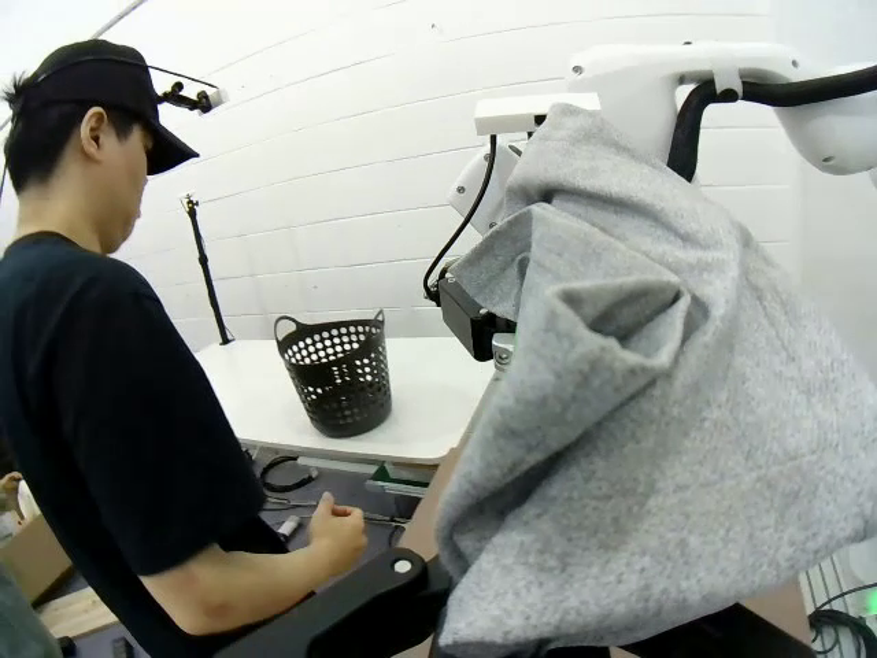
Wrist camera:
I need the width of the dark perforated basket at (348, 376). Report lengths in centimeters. approximately 20.0 centimeters
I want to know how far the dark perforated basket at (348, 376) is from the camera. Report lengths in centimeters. approximately 97.5 centimeters
